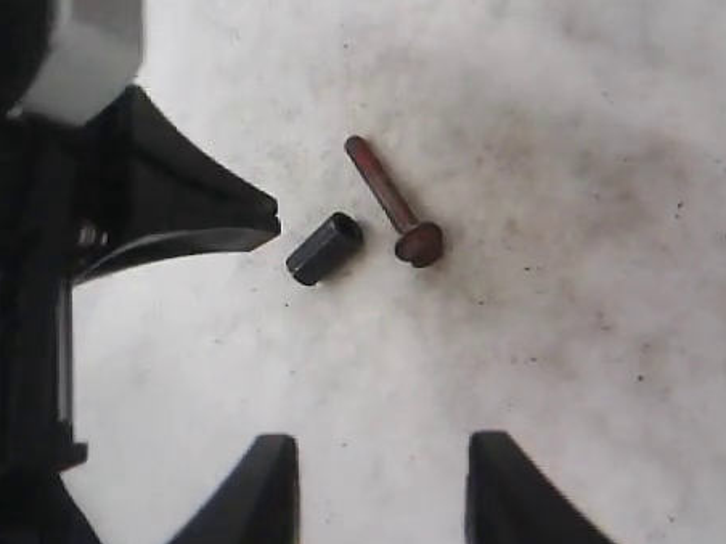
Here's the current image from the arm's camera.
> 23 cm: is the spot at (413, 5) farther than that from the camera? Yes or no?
Yes
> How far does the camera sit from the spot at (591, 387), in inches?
10.4 in
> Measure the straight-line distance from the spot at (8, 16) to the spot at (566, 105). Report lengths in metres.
0.195 m
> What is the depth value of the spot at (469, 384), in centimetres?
29.9 cm
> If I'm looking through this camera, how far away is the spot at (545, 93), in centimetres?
28.7 cm
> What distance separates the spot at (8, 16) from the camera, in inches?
5.6 in
